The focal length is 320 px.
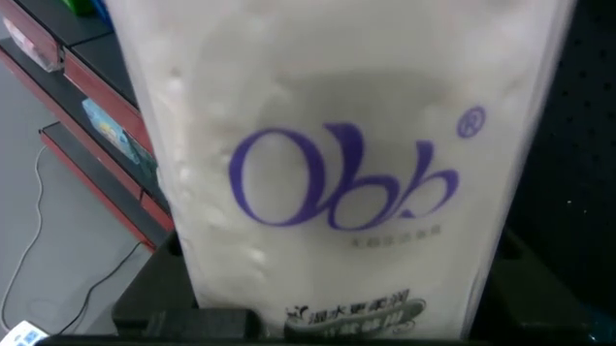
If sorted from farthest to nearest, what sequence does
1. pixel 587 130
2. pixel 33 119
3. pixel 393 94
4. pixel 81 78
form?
pixel 33 119 → pixel 81 78 → pixel 587 130 → pixel 393 94

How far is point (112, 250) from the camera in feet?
3.903

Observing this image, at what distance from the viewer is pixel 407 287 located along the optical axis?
0.212 ft

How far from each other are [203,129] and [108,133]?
0.944 meters

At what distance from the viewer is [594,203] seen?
0.390 m

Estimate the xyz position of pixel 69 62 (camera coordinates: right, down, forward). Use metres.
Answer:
(-0.379, -0.176, 0.503)

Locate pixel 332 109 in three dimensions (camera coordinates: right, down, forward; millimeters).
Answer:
(4, -10, 47)

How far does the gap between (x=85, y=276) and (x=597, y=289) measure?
1.387 meters

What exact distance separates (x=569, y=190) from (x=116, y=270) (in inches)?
51.39

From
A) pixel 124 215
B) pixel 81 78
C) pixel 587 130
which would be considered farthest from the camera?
pixel 124 215

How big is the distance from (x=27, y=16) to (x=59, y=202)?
98.1 cm

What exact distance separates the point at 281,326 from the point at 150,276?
36mm

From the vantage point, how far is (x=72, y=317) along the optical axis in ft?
3.527

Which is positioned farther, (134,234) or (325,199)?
(134,234)

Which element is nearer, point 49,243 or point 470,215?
point 470,215

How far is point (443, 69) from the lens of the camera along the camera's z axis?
0.153 feet

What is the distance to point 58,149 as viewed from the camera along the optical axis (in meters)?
1.245

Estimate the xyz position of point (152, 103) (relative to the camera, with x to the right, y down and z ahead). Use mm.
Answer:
(-26, -12, 53)

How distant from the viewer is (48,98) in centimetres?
95.7

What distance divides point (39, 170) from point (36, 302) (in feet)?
1.868

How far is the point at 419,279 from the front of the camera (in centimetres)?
6.4

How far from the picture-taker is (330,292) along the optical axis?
0.063 m
